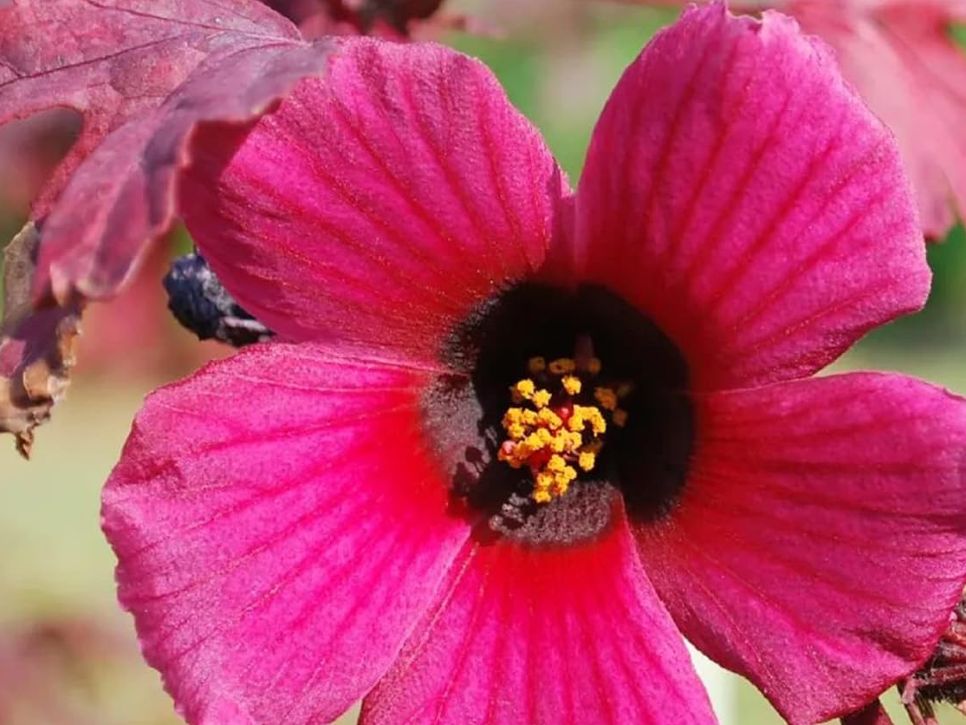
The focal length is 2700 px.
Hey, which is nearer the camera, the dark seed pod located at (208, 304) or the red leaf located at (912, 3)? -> the dark seed pod
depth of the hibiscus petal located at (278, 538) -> approximately 24.7 cm
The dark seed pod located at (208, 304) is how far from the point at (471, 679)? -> approximately 4.5 cm
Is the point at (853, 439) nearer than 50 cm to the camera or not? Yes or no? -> yes
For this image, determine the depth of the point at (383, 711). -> approximately 25.1 cm
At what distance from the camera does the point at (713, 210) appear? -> approximately 24.3 cm
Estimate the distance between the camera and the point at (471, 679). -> approximately 25.0 cm
